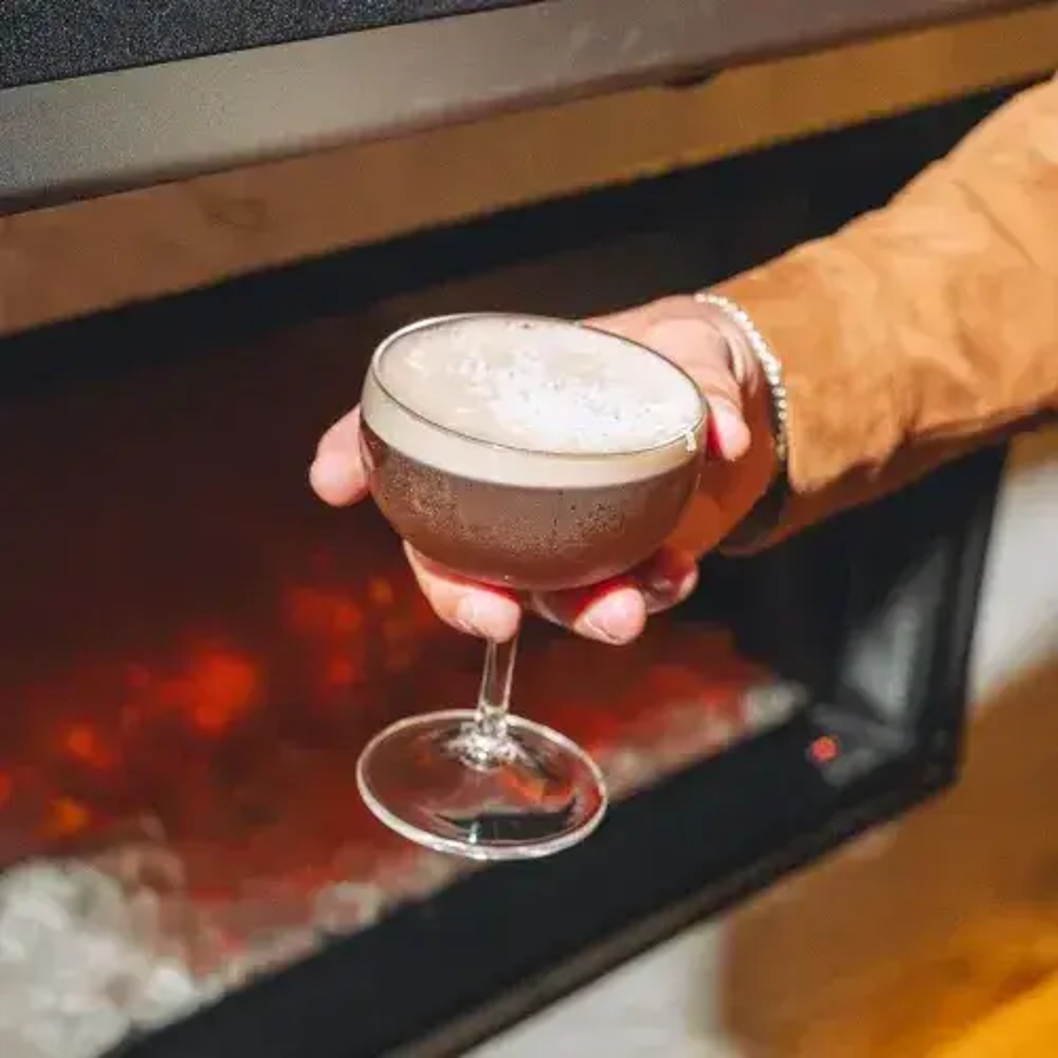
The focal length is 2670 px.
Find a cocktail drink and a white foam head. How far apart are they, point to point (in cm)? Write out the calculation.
Cocktail drink: pixel (519, 521), depth ≈ 67.3 cm
White foam head: pixel (532, 403), depth ≈ 70.0 cm
Gap across the image ≈ 3.1 cm
Depth gap = 70.0 − 67.3 = 2.7 cm
Straight-line distance = √(gap across the image² + depth gap²) = √(3.1² + 2.7²) = 4.1 cm
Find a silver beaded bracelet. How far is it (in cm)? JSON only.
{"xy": [777, 415], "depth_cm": 80.3}
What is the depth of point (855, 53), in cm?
87.8
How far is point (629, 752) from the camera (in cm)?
107.1
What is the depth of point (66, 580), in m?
0.883
